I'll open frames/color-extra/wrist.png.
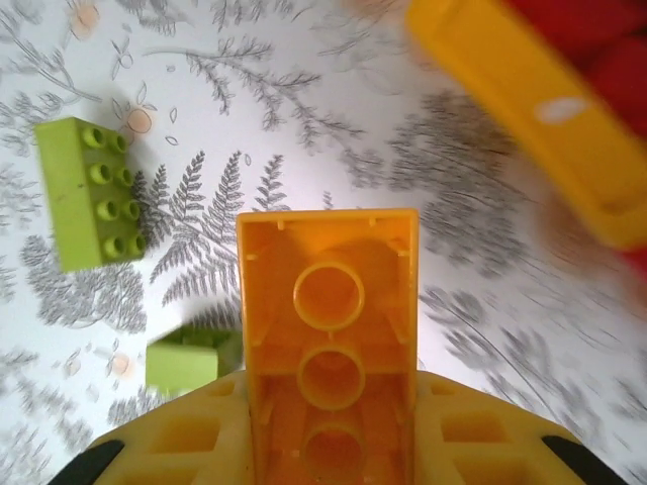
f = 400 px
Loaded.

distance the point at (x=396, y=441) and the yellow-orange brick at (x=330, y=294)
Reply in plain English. My estimate is 1.0 inches.
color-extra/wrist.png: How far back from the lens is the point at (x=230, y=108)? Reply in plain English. 7.3 inches or so.
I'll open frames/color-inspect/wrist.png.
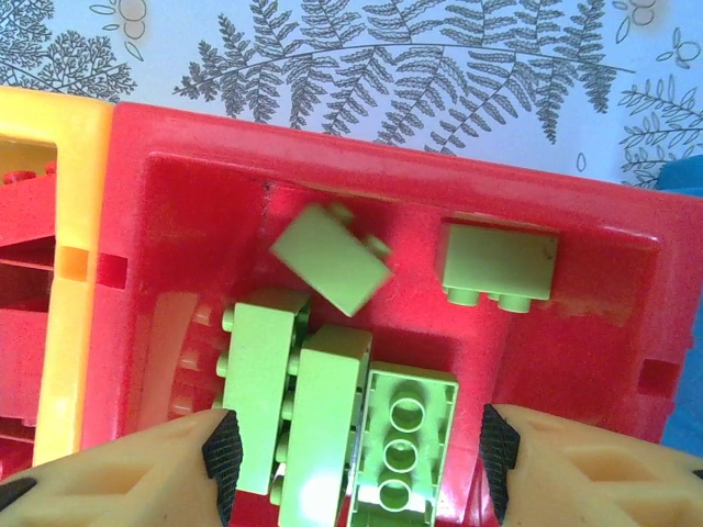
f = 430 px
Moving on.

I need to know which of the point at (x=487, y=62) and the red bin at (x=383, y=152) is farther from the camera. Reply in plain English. The point at (x=487, y=62), I'd say.
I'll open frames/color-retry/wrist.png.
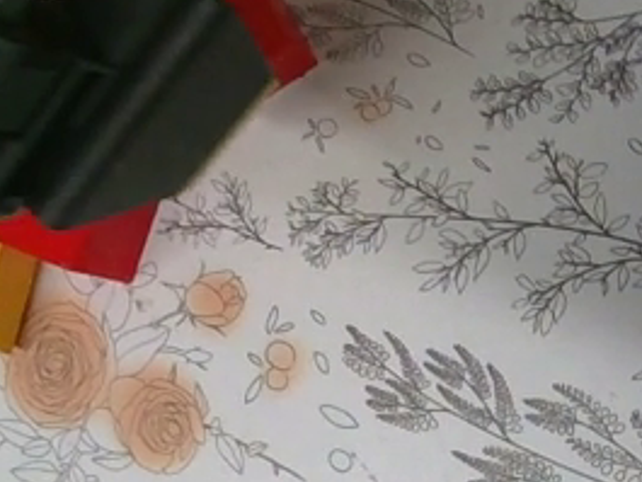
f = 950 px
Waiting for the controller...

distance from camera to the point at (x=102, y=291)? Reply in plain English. That's 11.2 inches.
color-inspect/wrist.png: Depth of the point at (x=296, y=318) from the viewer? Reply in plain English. It's roughly 5.4 inches from the lens.
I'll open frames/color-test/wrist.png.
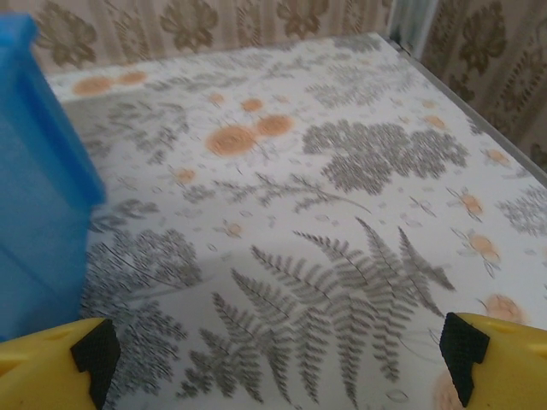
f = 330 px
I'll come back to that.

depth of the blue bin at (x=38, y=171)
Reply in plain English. The camera is 6.5 inches from the blue bin at (x=38, y=171).
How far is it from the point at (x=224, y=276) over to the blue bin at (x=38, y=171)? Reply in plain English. They're about 4.4 inches apart.
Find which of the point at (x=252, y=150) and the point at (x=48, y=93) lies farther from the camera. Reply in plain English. The point at (x=252, y=150) is more distant.
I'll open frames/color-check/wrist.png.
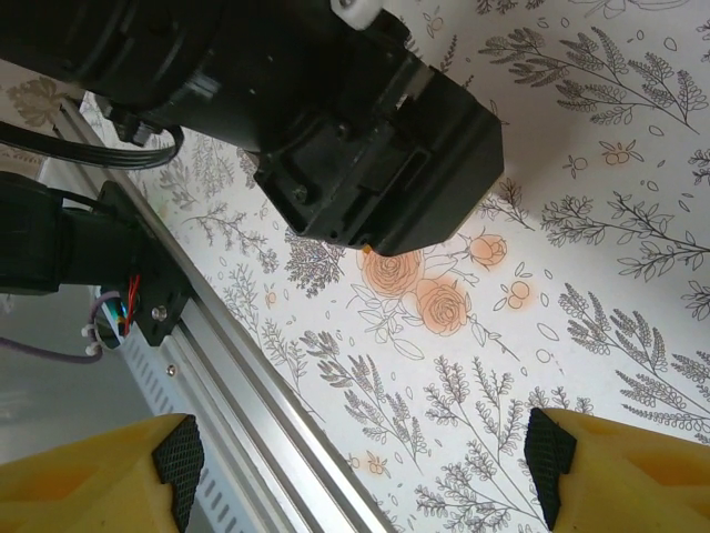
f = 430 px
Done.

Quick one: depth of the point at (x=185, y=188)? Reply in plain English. 15.2 inches, roughly.
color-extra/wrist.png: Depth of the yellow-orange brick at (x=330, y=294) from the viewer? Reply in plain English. About 2.7 inches.
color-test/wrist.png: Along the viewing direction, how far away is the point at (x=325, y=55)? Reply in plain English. Roughly 15.0 inches.
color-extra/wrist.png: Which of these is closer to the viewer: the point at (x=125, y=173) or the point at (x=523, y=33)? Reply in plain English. The point at (x=523, y=33) is closer.
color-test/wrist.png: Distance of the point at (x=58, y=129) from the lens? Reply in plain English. The camera is 7.2 inches from the point at (x=58, y=129).
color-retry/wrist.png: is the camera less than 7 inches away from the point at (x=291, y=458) No.
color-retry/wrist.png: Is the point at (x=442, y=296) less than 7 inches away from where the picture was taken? No.
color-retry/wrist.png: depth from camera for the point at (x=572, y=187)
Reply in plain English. Close to 9.4 inches.
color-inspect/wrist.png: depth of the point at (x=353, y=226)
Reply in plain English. It's roughly 6.2 inches from the lens.
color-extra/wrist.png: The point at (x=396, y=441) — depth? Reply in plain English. Maybe 2.4 inches.
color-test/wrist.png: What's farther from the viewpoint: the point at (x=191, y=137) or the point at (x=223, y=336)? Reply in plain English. The point at (x=191, y=137) is further away.
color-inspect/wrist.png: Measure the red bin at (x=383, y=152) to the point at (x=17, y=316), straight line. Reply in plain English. Approximately 5.4 inches.
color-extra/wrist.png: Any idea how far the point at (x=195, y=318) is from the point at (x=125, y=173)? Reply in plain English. roughly 3.1 inches
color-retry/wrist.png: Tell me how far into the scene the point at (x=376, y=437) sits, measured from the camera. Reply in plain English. About 9.7 inches from the camera.
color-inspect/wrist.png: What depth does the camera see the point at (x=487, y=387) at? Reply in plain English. About 6.3 inches.
